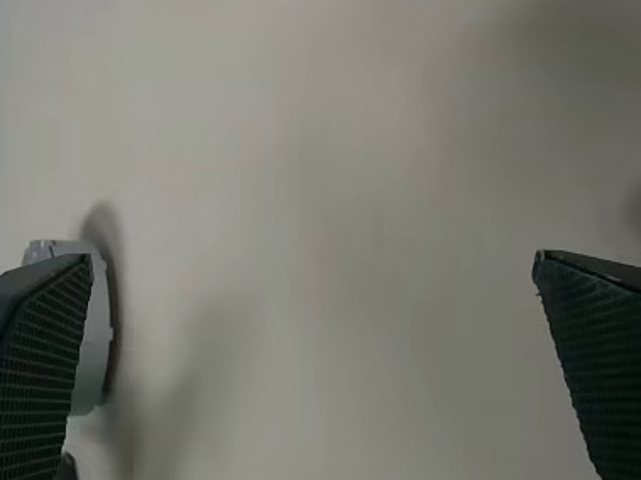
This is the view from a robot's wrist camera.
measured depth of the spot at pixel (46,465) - 7.9 cm
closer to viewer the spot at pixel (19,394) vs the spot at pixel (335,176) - the spot at pixel (19,394)
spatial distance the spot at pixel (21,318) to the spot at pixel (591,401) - 7.4 cm
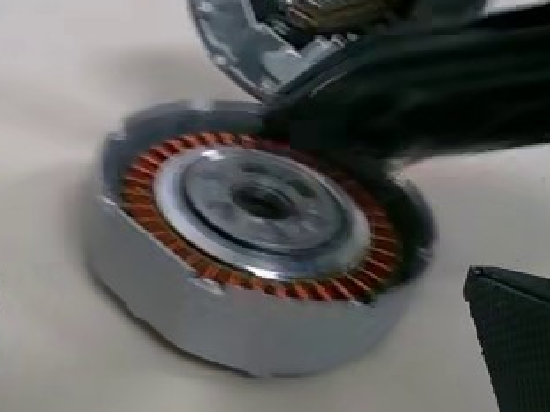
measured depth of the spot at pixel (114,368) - 15.9 cm
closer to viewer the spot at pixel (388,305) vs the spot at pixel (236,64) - the spot at pixel (388,305)
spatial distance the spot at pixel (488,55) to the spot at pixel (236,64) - 7.7 cm
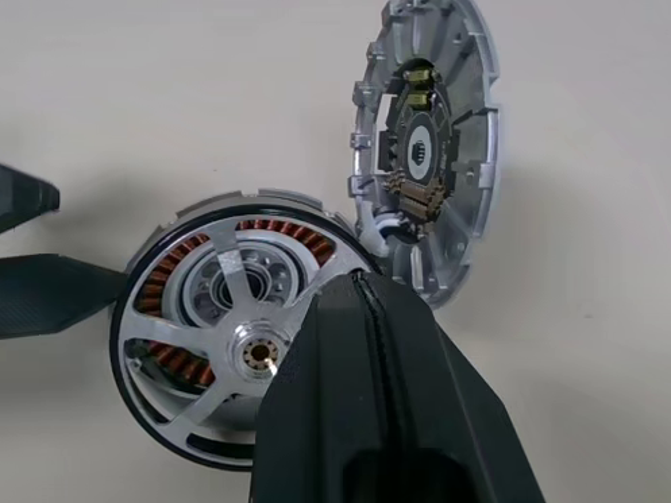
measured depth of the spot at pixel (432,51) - 13.5 cm
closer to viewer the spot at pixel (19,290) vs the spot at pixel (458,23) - the spot at pixel (458,23)
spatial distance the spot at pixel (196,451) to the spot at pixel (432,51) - 11.6 cm
